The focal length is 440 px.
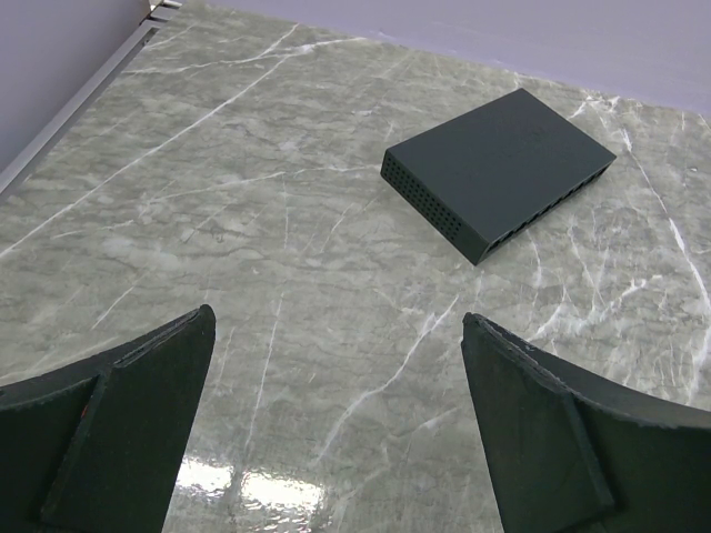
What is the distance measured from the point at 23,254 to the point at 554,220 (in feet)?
1.158

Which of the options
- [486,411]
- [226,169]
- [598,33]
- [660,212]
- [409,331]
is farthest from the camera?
[598,33]

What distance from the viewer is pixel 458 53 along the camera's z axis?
44.0cm

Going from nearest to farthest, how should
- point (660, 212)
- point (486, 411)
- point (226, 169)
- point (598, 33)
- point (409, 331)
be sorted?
point (486, 411)
point (409, 331)
point (226, 169)
point (660, 212)
point (598, 33)

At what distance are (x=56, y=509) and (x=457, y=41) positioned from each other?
1.556 feet

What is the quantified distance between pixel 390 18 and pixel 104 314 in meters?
0.374

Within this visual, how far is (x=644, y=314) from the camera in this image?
0.286 meters

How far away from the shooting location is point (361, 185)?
318 millimetres

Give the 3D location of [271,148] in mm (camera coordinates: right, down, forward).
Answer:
(-62, -92, 329)

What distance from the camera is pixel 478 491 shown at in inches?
8.35

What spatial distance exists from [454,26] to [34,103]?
37.4 cm

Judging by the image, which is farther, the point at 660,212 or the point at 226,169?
the point at 660,212

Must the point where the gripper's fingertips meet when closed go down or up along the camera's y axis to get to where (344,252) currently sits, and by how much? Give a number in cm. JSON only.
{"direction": "up", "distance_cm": 2.9}

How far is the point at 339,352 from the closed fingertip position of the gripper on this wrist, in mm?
99

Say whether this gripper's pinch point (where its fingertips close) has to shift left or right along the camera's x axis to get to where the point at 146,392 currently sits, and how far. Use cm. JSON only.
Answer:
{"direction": "left", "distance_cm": 4.3}

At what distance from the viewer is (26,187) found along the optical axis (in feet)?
0.916

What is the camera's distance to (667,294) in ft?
0.979

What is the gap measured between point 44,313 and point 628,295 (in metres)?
0.360

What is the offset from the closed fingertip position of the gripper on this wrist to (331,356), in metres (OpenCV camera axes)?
(-0.006, 0.031, 0.092)

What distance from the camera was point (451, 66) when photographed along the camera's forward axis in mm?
427

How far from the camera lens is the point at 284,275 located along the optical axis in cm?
26.7

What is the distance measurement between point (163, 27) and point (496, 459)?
1.486ft

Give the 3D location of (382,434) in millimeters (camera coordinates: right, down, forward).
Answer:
(15, 84, 222)

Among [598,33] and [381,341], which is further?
[598,33]

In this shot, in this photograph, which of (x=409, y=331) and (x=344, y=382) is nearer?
(x=344, y=382)

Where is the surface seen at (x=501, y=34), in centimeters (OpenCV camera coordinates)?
(14.4, -22.8, 42.0)

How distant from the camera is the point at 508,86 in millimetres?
420
